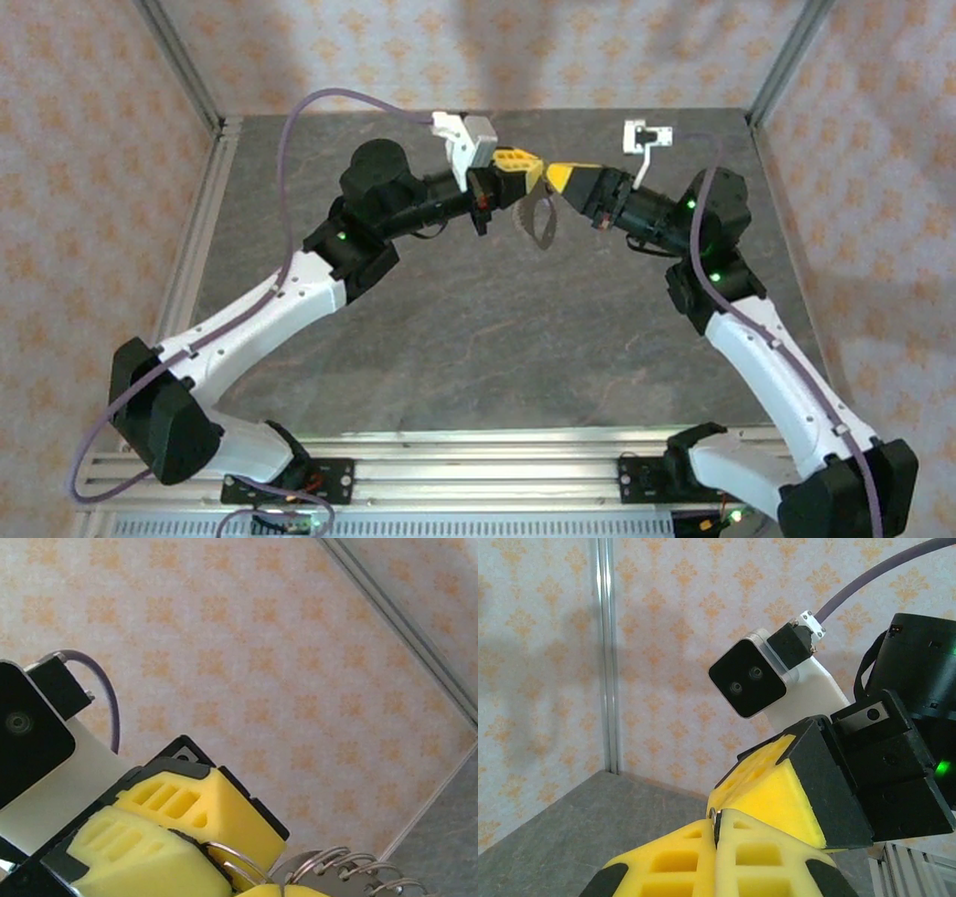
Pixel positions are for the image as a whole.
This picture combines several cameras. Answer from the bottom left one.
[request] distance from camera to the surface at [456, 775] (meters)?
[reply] roughly 0.762m
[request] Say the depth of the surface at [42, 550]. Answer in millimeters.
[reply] roughly 750mm
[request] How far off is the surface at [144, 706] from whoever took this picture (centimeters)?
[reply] roughly 76.9cm
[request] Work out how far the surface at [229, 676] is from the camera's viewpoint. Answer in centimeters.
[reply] roughly 79.6cm
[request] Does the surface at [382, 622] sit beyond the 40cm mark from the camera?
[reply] yes
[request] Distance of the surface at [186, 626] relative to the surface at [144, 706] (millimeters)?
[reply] roughly 158mm
